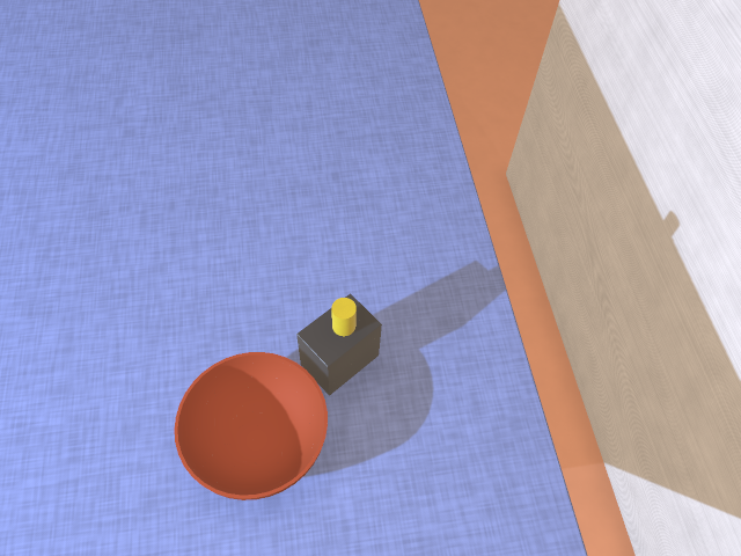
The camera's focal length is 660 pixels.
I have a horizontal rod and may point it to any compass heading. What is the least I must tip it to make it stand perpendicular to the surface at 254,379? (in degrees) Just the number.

37

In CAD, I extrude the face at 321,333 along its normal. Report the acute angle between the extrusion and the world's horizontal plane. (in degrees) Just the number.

90

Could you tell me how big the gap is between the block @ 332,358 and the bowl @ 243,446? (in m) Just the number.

0.012

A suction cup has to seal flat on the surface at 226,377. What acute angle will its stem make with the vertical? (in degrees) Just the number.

66

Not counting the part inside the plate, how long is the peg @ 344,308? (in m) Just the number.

0.034

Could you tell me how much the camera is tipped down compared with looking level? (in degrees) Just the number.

58

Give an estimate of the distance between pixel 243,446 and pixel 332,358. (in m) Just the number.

0.124

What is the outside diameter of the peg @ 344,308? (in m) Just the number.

0.022

